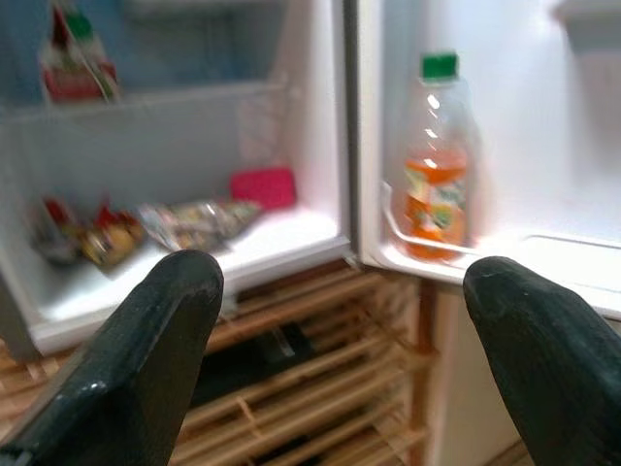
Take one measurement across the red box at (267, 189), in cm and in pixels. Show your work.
True size: about 9.8 cm
Edge pixels: (230, 192), (295, 187)
Apparent size = sqrt((295 - 230)^2 + (192 - 187)^2) = 65 px
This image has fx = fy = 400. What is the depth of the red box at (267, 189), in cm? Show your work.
Depth = focal length * true size / apparent size = 400 * 9.8 / 65 = 60.3 cm
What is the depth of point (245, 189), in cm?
57.3
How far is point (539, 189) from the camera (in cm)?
36.0
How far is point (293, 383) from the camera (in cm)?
59.0
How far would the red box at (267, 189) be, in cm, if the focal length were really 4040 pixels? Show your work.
Depth = focal length * true size / apparent size = 4040 * 9.8 / 65 = 609.1 cm
